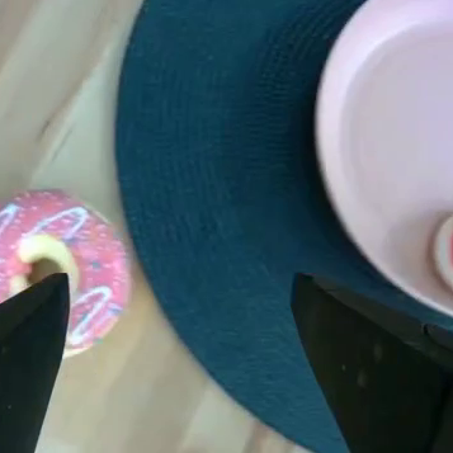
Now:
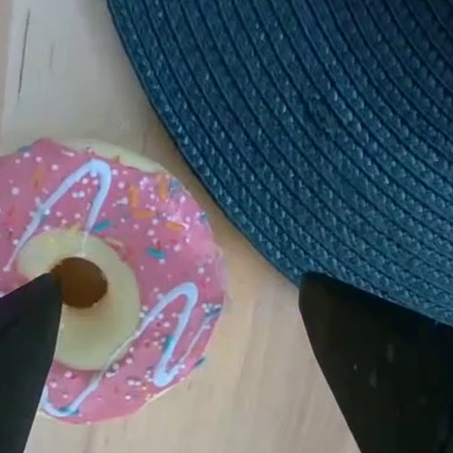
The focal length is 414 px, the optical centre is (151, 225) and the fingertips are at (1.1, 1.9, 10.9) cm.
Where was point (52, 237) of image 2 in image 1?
[43, 238]
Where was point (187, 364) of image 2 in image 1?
[90, 335]
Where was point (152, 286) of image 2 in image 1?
[87, 282]
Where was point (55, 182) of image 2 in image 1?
[56, 210]
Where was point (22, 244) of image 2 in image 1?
[26, 236]
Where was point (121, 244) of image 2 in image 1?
[77, 253]
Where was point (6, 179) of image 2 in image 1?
[31, 201]
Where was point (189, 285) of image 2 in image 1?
[106, 288]
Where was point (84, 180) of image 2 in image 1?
[71, 215]
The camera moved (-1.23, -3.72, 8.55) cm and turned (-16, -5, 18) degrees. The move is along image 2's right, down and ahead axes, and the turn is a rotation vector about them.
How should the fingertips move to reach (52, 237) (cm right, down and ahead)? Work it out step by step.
Same point in image 1: (43, 238)
Lens distortion: small
Without the rotation = (43, 238) rotated by (16, 5, -18) degrees = (70, 151)
Shift in y = 151 − 237 = -86 px
Pixels from centre = 151 − 225 = -74 px
Depth = (focal length × move down − pixels from centre × move ahead) ÷ shift = (414 × (-3.72) − (-74) × 8.55) ÷ (-86) = (-1540.08 − (-632.7)) ÷ (-86) = -907.38 ÷ (-86) = 10.6 cm
Right of the camera = (x − centre x) × depth ÷ focal length = (52 − 151) × 10.6 ÷ 414 = -2.5 cm
Down from the camera = (y − centre y) × depth ÷ focal length = (237 − 225) × 10.6 ÷ 414 = 0.3 cm
Offset = (right, down, depth) − fingertips = (-2.5, 0.3, 10.6) − (1.1, 1.9, 10.9) = (-3.6, -1.6, -0.3) cm
Between the fingers? maybe
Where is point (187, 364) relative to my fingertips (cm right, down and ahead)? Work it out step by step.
Same point in image 1: (90, 335)
Lens distortion: small
Without the rotation = (90, 335) rotated by (16, 5, -18) degrees = (145, 226)
Shift in y = 226 − 364 = -138 px
Pixels from centre = 226 − 225 = 1 px
Depth = (focal length × move down − pixels from centre × move ahead) ÷ shift = (414 × (-3.72) − 1 × 8.55) ÷ (-138) = (-1540.08 − 8.55) ÷ (-138) = -1548.63 ÷ (-138) = 11.2 cm
Right of the camera = (x − centre x) × depth ÷ focal length = (187 − 151) × 11.2 ÷ 414 = 1.0 cm
Down from the camera = (y − centre y) × depth ÷ focal length = (364 − 225) × 11.2 ÷ 414 = 3.8 cm
Offset = (right, down, depth) − fingertips = (1.0, 3.8, 11.2) − (1.1, 1.9, 10.9) = (-0.1, 1.9, 0.3) cm
Between the fingers? no
